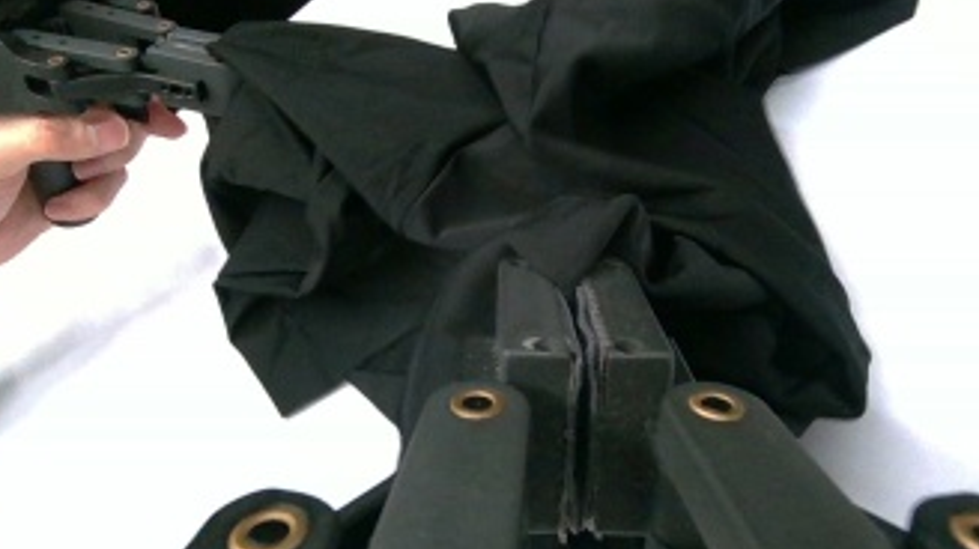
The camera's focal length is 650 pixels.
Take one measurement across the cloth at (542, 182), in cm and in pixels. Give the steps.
Actual size ≈ 21.6 cm
Endpoints: (204, 185), (792, 180)
Apparent size = sqrt((792 - 204)^2 + (185 - 180)^2) = 588 px
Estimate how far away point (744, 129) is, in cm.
21.9
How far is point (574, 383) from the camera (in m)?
0.082
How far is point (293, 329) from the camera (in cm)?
26.0
